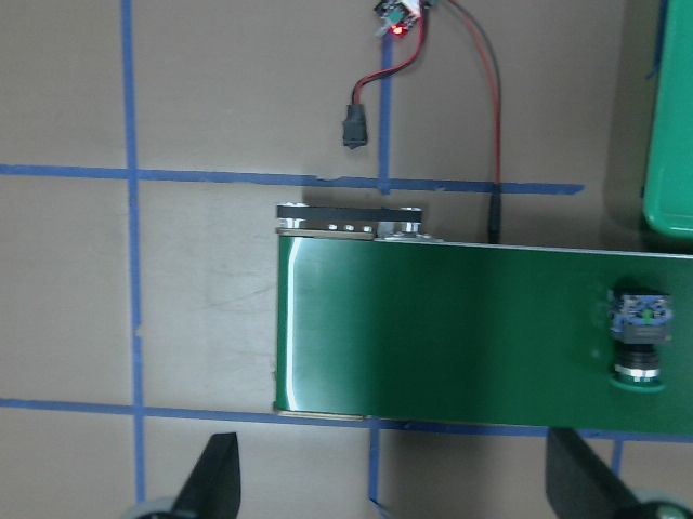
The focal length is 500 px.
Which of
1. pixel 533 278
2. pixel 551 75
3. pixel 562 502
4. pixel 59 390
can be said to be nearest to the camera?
pixel 562 502

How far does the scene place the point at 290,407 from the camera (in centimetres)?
42.3

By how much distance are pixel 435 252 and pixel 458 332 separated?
6.9cm

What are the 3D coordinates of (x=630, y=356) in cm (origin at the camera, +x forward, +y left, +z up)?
(40.4, -22.7, -7.7)

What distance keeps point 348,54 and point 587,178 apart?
247mm

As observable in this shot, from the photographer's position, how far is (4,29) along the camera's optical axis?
0.46 metres

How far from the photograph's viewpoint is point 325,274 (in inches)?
16.14

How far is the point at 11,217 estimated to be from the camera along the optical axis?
487mm

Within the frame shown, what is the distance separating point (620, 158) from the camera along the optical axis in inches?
18.09

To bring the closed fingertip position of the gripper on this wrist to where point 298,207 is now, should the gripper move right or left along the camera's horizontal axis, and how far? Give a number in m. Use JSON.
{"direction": "left", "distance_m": 0.054}

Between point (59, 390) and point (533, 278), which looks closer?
point (533, 278)

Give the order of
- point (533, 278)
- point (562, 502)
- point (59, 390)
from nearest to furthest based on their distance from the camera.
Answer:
point (562, 502) → point (533, 278) → point (59, 390)

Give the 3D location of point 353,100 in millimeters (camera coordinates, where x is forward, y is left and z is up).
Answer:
(459, -4, 148)

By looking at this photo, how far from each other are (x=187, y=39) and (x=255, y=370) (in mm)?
319

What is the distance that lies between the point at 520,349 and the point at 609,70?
264 millimetres

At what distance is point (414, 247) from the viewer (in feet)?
1.33

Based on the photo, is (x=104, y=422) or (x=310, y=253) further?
(x=104, y=422)

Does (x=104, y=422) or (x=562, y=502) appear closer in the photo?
(x=562, y=502)

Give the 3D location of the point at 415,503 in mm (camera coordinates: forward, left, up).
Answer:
(509, -67, -246)

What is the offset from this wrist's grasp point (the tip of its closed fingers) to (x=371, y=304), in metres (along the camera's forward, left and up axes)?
(0.251, -0.006, 0.022)

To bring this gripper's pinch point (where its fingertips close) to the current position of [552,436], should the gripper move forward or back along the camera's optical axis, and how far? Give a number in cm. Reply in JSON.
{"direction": "back", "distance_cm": 2.0}

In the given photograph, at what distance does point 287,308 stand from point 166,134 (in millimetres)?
207

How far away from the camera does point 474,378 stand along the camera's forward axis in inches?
16.39

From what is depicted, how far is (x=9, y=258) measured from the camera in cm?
49.3

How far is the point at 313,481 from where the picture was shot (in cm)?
51.2

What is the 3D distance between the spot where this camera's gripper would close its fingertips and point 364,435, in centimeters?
36.2

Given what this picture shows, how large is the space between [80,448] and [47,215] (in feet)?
0.79
